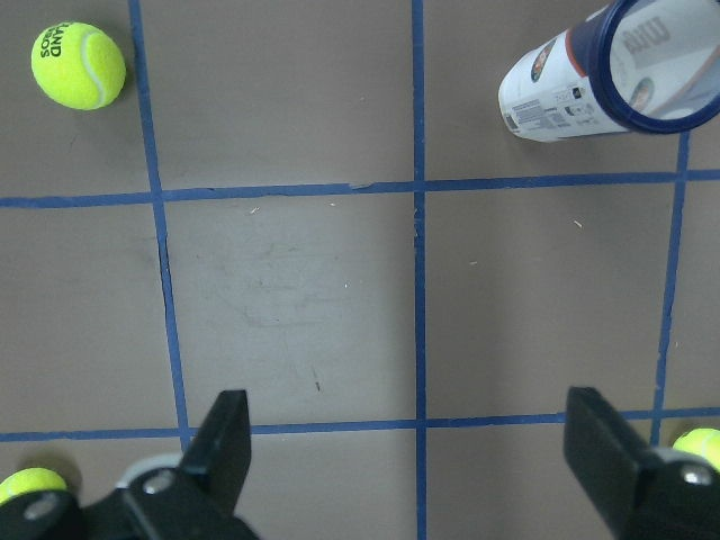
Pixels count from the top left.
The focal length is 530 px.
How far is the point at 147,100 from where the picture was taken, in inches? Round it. approximately 18 inches
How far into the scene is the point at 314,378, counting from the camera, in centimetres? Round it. approximately 52 centimetres
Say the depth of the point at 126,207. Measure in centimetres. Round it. approximately 48 centimetres
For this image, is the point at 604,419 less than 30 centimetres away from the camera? yes
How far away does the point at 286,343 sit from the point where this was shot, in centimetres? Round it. approximately 51 centimetres
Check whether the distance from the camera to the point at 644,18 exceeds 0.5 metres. no
